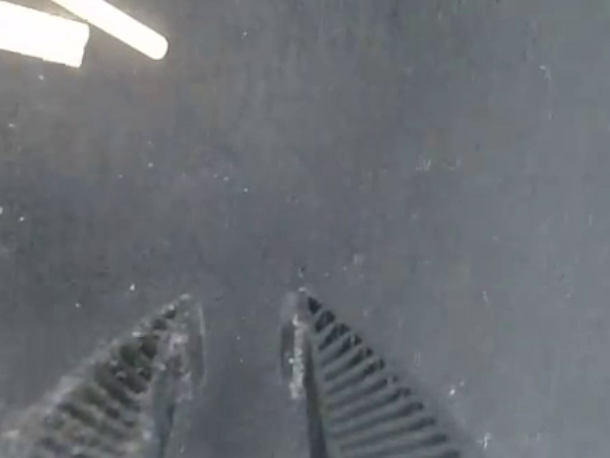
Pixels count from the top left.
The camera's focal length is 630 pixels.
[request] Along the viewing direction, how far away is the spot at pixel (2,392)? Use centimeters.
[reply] Approx. 14.6 cm.
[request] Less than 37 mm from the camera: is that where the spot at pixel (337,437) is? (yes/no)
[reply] No.
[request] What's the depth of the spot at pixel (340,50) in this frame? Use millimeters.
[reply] Approx. 179 mm.
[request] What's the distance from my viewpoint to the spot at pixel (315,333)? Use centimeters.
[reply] Approx. 11.7 cm.
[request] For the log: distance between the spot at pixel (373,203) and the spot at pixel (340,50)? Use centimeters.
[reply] Approx. 4.5 cm.
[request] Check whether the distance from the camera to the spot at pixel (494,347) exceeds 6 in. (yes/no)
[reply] Yes.
